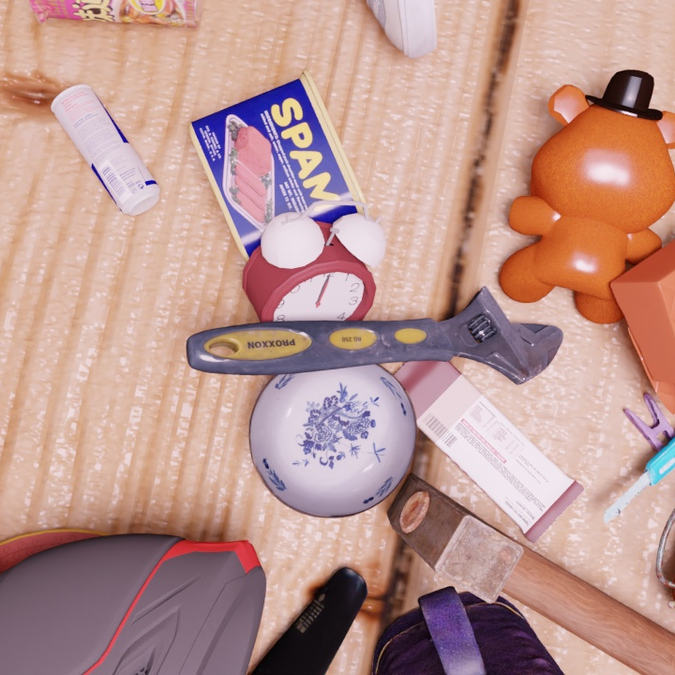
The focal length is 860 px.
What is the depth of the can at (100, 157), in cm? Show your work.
Edges: (64, 90), (148, 210)
Real span parallel to the image plane ≈ 10.5 cm
Span in pixels = √((148 − 64)² + (210 − 90)²) = 146 px
Depth = focal length × real span / span in pixels = 860 × 10.5 / 146 = 61.8 cm
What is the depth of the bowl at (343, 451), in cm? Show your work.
Edges: (249, 441), (415, 441)
Real span parallel to the image plane ≈ 11.7 cm
Span in pixels = 415 − 249 = 166 px
Depth = focal length × real span / span in pixels = 860 × 11.7 / 166 = 60.6 cm
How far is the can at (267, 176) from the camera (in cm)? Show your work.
Edges: (275, 87), (331, 221)
Real span parallel to the image plane ≈ 10.3 cm
Span in pixels = √((331 − 275)² + (221 − 87)²) = 145 px
Depth = focal length × real span / span in pixels = 860 × 10.3 / 145 = 61.1 cm
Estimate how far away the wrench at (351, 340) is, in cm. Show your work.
Edges: (187, 337), (558, 349)
Real span parallel to the image plane ≈ 25.1 cm
Span in pixels = √((558 − 187)² + (349 − 337)²) = 371 px
Depth = focal length × real span / span in pixels = 860 × 25.1 / 371 = 58.2 cm
